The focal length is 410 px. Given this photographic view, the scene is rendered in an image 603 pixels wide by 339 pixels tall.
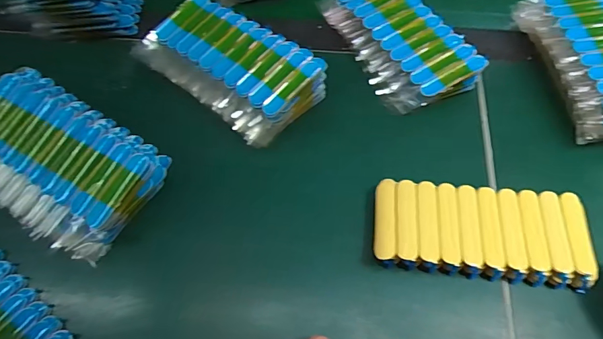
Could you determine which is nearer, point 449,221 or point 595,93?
point 449,221

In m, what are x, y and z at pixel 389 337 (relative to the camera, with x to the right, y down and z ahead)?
(0.062, 0.118, 0.279)

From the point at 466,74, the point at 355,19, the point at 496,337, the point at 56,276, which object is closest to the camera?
the point at 496,337

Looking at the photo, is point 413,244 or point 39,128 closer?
point 413,244

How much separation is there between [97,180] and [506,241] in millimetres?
299

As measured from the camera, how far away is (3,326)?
0.285m

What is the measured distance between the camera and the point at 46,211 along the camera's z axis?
0.304 meters

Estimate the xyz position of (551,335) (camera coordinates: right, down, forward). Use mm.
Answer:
(177, 118, 278)

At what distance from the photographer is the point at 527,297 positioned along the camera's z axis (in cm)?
28.9

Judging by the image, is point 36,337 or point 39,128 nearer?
point 36,337

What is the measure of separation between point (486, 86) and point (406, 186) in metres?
0.149

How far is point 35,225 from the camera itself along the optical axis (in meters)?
0.303

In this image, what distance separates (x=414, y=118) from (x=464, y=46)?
81 mm

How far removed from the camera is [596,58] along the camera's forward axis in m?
0.344

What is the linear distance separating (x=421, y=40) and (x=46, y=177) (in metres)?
0.330

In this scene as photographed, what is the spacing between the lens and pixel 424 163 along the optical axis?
34.5 centimetres

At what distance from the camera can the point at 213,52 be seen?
0.368 meters

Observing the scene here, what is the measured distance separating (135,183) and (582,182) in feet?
1.173

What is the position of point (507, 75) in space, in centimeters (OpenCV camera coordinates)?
(19.6, -8.9, 38.8)

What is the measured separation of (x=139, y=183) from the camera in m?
0.307

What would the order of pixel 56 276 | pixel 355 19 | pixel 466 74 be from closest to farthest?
pixel 56 276, pixel 466 74, pixel 355 19

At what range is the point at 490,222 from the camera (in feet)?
0.966

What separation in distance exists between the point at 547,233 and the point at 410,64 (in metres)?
0.178
